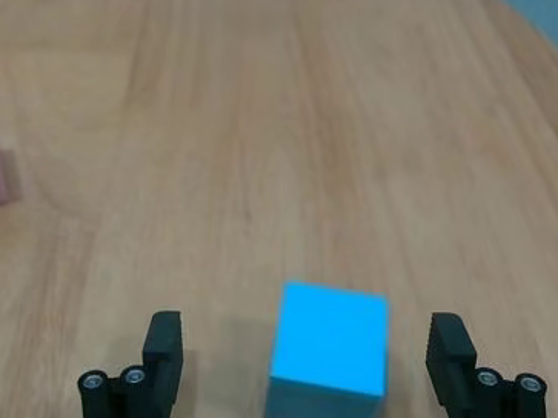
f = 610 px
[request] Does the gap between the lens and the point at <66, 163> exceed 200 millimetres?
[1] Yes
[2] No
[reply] [1]
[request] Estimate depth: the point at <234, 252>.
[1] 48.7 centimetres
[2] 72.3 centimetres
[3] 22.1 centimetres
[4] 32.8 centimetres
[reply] [3]
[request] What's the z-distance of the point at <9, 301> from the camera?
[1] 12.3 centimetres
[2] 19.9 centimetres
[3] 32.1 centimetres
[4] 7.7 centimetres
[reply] [2]
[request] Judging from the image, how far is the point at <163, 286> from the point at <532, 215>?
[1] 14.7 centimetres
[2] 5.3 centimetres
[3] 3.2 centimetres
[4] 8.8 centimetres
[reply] [1]
